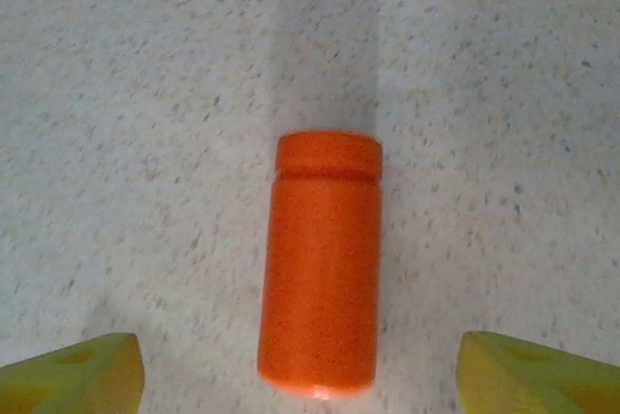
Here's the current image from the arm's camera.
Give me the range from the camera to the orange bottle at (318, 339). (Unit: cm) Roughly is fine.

19 centimetres.

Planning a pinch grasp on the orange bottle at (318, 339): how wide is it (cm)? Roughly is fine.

5 centimetres.

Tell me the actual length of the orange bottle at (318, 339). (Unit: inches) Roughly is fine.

4 inches.

